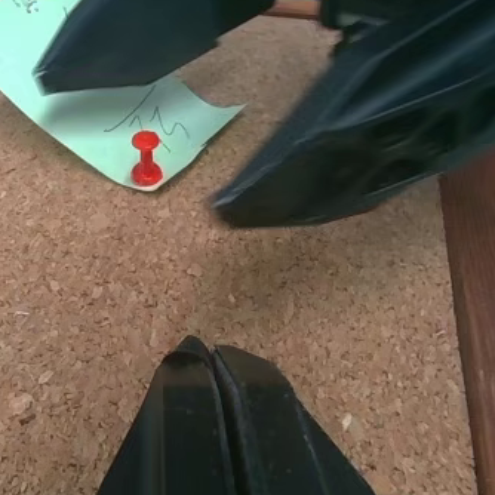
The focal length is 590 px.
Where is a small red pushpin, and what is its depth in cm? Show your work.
Location: (148, 175)
Edges: (147, 131), (147, 185)
Span in pixels = 185 − 131 = 54 px
Actual span ≈ 1.4 cm
Depth = focal length × actual span ÷ span in pixels = 590 × 1.4 ÷ 54 = 15.3 cm
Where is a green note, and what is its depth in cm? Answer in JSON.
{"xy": [6, 36], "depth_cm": 16.4}
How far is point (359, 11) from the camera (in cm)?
14.3
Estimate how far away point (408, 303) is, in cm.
12.5
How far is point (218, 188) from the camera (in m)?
0.153
